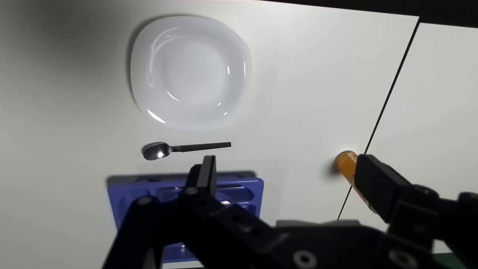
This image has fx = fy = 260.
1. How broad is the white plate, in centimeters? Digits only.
22.4
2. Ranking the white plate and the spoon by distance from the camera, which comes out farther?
spoon
